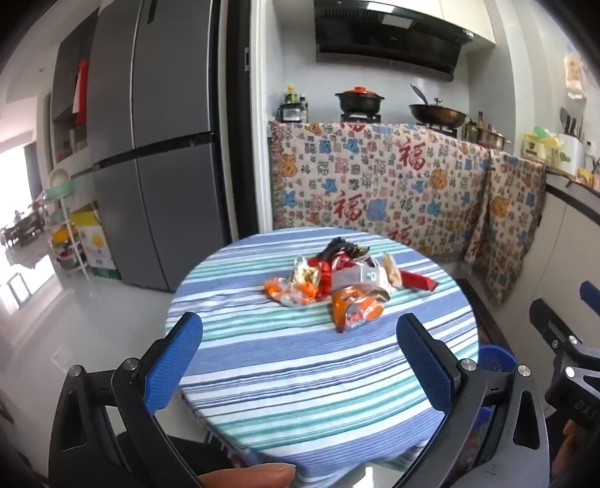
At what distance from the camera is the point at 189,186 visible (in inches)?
31.59

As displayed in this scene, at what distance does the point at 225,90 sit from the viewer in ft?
2.02

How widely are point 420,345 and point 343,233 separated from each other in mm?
671

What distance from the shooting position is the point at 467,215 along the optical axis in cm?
87.5

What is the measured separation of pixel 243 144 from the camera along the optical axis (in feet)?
2.35

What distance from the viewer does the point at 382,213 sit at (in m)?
0.90

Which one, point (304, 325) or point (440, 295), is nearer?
point (304, 325)

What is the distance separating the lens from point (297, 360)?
336 mm

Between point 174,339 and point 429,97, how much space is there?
1.58 meters

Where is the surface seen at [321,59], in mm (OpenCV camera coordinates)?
(132, -1044, 960)

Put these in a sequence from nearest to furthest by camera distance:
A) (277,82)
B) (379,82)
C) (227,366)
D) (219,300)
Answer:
1. (227,366)
2. (219,300)
3. (277,82)
4. (379,82)

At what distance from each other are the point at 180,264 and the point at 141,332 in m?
0.40

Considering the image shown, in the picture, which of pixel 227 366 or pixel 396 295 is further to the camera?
pixel 396 295

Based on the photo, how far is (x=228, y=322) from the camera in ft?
1.32

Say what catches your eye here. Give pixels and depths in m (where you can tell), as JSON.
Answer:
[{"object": "grey fridge", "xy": [157, 149], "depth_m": 0.733}, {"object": "yellow box", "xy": [93, 240]}, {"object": "round striped table", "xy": [300, 375], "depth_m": 0.311}]

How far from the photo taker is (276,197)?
87.5cm

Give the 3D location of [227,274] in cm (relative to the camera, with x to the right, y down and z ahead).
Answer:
(-16.9, 6.4, 53.8)

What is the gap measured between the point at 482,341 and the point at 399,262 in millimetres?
754
